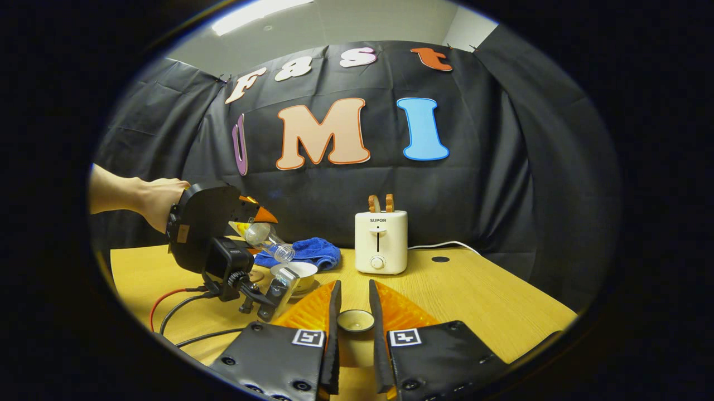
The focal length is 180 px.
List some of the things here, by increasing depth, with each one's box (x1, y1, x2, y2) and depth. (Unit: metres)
small round bowl: [337, 310, 375, 332], 0.099 m
white bowl: [270, 262, 318, 293], 0.290 m
white toaster: [355, 203, 408, 275], 0.393 m
blue towel: [255, 237, 341, 271], 0.467 m
blue letter: [397, 98, 449, 161], 0.563 m
orange letter: [276, 98, 370, 170], 0.612 m

